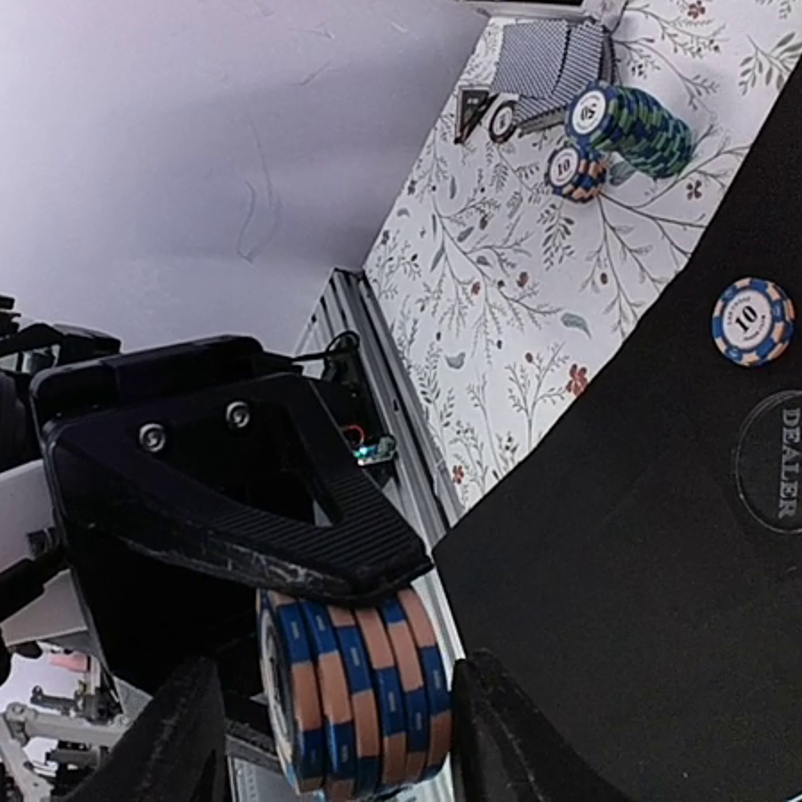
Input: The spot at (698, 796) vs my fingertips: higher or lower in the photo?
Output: lower
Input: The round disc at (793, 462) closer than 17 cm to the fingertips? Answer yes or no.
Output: no
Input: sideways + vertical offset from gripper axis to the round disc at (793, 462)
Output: 19.5 cm to the right, 3.5 cm down
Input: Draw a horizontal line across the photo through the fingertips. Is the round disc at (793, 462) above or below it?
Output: above
